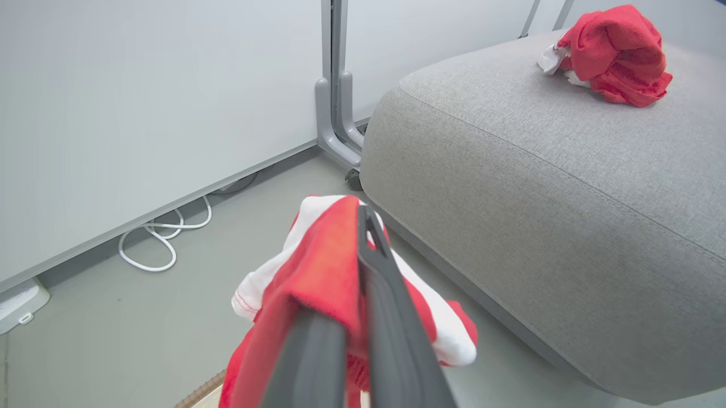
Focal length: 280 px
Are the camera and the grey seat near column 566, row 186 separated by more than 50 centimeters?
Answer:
Nope.
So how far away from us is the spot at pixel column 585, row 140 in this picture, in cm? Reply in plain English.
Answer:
The distance between the lens and the spot at pixel column 585, row 140 is 31.5 centimeters.
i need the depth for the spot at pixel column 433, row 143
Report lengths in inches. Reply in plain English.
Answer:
The range from the camera to the spot at pixel column 433, row 143 is 15.7 inches.
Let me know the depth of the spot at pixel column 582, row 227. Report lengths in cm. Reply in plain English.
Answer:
Relative to the camera, the spot at pixel column 582, row 227 sits at a depth of 29.2 centimeters.
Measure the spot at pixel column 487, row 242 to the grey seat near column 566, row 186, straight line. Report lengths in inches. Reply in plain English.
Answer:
A straight line from the spot at pixel column 487, row 242 to the grey seat near column 566, row 186 would be 4.8 inches long.
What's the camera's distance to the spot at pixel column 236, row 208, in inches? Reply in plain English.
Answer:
From the lens, the spot at pixel column 236, row 208 is about 26.9 inches away.
